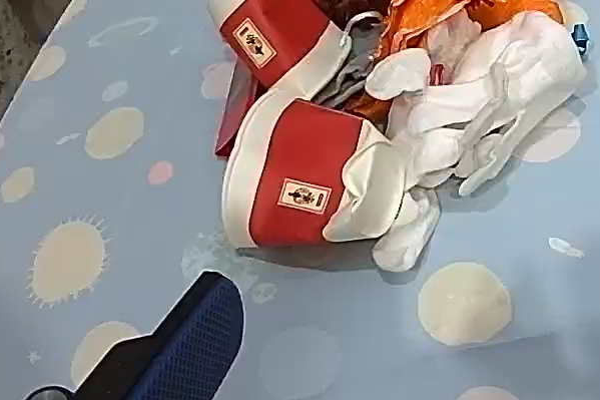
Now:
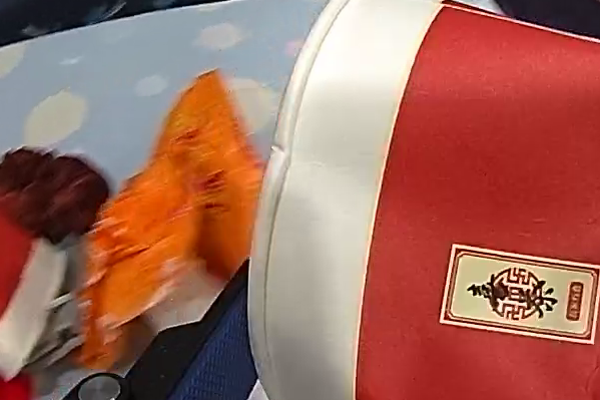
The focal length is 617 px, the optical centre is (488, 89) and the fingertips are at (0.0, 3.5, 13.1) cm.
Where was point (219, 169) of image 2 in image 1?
out of view
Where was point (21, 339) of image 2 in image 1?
[308, 85]
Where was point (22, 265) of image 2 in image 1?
[319, 31]
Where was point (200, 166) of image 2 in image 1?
out of view
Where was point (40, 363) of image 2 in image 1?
[326, 103]
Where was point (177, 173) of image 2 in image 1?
out of view
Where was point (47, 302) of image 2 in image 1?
[336, 61]
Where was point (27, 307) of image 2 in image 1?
[316, 64]
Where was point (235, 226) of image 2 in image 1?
[513, 4]
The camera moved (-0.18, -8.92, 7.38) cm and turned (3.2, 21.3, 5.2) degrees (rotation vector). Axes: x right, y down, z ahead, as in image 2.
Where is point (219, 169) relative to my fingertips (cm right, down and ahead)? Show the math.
Same point in image 1: out of view, so can't triangulate
Depth ≈ 29.0 cm
Right of the camera ≈ -13.6 cm
Down from the camera ≈ 4.1 cm
From the fingertips = (right, down, depth) - fingertips = (-13.6, 4.1, 29.0) - (0.0, 3.5, 13.1) = (-13.6, 0.6, 15.9) cm
Between the fingers? no
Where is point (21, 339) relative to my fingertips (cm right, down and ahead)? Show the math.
Same point in image 1: (308, 85)
Lens distortion: too large to triangulate
Depth ≈ 20.6 cm
Right of the camera ≈ -21.6 cm
Down from the camera ≈ 11.6 cm
From the fingertips = (right, down, depth) - fingertips = (-21.6, 11.6, 20.6) - (0.0, 3.5, 13.1) = (-21.6, 8.1, 7.5) cm
Between the fingers? no
